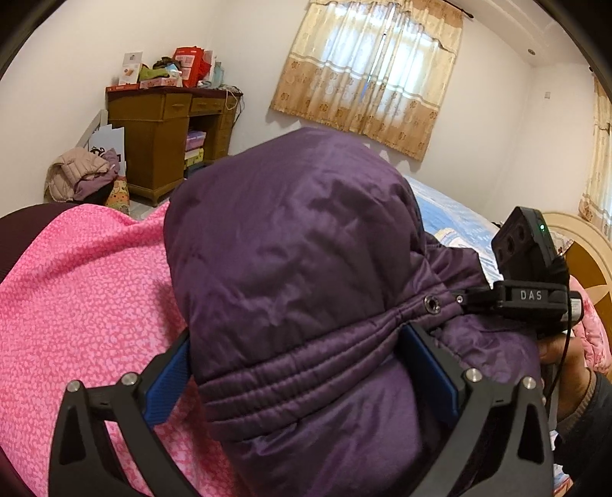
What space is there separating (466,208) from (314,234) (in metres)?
1.509

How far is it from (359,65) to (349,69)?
9.9 centimetres

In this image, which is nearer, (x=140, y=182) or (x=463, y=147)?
(x=140, y=182)

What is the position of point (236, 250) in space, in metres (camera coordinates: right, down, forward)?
(-0.024, -0.004, 0.089)

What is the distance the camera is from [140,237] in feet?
0.600

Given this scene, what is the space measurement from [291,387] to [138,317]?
0.413ft

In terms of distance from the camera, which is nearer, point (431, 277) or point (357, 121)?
point (431, 277)

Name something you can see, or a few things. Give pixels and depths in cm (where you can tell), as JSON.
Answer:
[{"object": "puffy purple quilted jacket", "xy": [298, 267], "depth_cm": 8.4}, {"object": "round headboard", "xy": [582, 259]}, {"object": "pink bedspread", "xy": [76, 306]}, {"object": "wooden desk", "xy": [165, 125], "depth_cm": 99.2}]

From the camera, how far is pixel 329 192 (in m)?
0.094

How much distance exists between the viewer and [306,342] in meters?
0.081

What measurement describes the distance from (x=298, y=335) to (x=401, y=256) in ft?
0.195

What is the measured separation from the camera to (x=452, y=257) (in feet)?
0.546

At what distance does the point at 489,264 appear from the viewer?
0.496 metres

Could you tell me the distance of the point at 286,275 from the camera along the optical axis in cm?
8.3

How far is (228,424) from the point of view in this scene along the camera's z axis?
68 millimetres

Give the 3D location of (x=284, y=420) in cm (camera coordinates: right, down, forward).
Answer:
(-0.5, 5.6, 6.9)

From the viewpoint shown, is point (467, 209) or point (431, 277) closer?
point (431, 277)

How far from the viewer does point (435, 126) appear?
1.535 m
